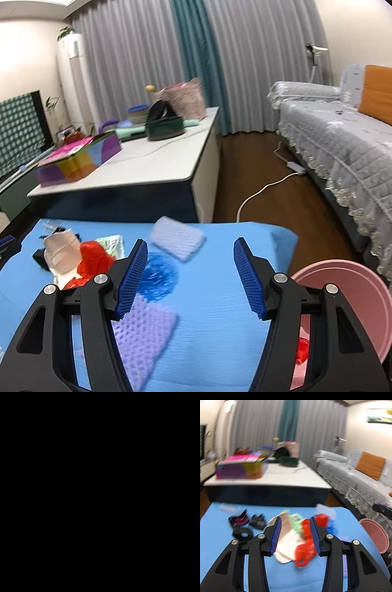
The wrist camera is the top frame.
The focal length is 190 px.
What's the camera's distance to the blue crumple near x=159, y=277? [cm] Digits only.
25.8
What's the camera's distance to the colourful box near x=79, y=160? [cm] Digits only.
40.2
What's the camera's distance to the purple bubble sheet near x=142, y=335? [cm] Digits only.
17.1
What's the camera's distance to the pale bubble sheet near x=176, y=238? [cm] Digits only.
30.5
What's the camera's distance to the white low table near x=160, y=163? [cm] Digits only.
39.9
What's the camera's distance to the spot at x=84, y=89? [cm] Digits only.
154.7
